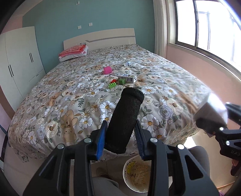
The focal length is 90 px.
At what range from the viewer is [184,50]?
1.206m

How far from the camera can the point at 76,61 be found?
1.400m

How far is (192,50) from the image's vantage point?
3.384ft

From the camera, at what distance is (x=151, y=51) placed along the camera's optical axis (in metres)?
2.174

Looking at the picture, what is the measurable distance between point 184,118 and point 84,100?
1.691ft

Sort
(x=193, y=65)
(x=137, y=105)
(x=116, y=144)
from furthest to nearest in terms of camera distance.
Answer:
(x=193, y=65) > (x=137, y=105) > (x=116, y=144)

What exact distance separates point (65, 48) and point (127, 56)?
5.616 feet

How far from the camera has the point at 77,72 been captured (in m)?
0.865

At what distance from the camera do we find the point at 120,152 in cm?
9.4

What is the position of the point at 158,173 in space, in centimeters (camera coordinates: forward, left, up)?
(4.2, -2.4, -4.7)

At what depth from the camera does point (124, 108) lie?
10.9 centimetres

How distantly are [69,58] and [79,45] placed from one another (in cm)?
35.4

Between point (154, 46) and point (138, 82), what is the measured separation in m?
2.167

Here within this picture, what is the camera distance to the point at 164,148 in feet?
0.213

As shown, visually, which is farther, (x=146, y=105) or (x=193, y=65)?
(x=193, y=65)

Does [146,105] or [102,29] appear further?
[102,29]

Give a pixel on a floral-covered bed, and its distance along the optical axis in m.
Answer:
[63,105], 0.444 m

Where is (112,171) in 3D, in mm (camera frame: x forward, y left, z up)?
(605, 73, -594)
